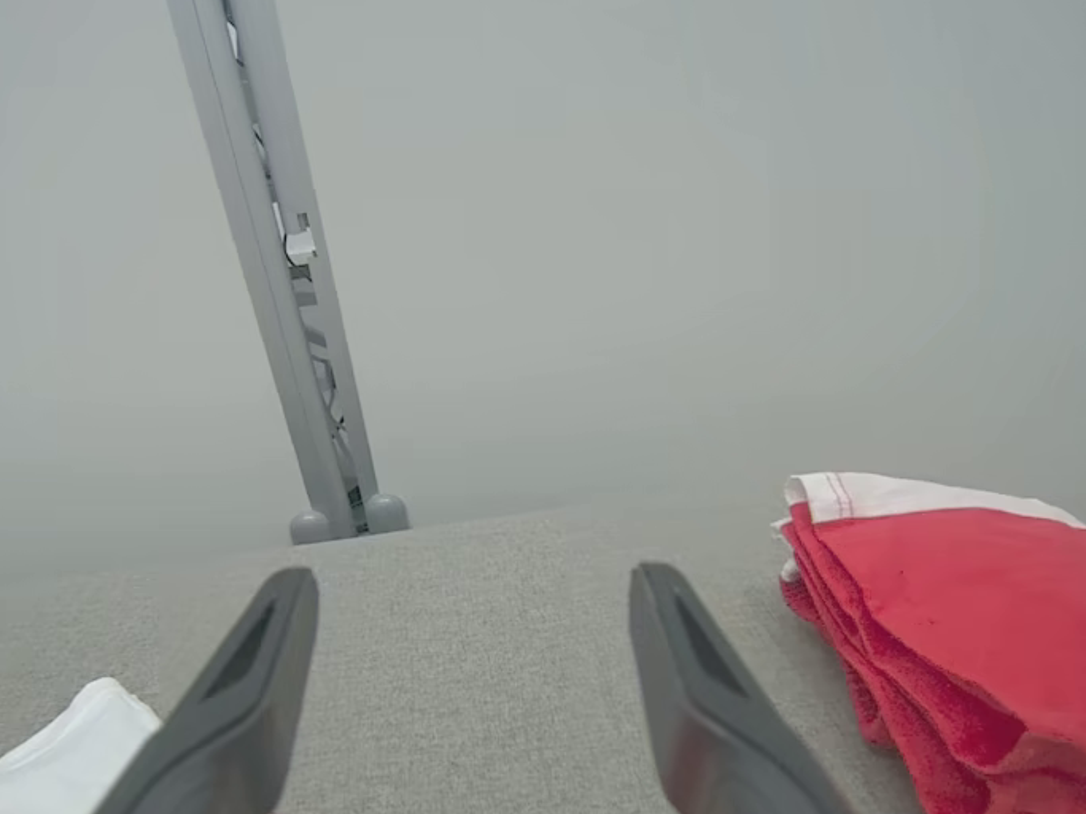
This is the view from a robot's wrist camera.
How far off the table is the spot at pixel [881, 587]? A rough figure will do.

Its height is 4 centimetres.

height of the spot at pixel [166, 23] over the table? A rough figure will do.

Its height is 30 centimetres.

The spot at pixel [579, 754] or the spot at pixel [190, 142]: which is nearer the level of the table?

The spot at pixel [579, 754] is lower.

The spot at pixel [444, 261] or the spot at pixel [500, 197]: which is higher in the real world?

The spot at pixel [500, 197] is higher.

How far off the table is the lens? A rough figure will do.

The camera is at 20 centimetres.

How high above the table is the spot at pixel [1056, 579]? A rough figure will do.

Its height is 4 centimetres.

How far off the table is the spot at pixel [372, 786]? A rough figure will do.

Its height is 0 centimetres.

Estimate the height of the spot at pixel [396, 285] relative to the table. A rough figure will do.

It's 9 centimetres up.

